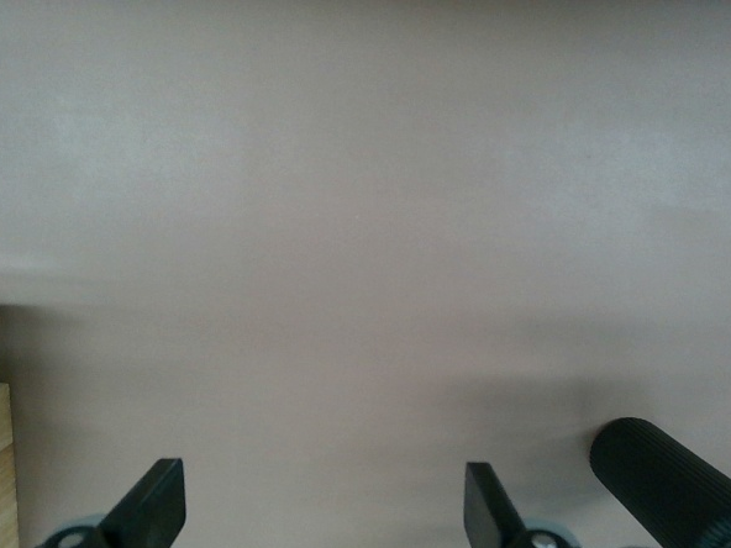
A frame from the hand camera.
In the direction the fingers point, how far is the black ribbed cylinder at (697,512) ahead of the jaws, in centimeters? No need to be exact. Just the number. 25
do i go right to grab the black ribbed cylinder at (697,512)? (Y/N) Y.
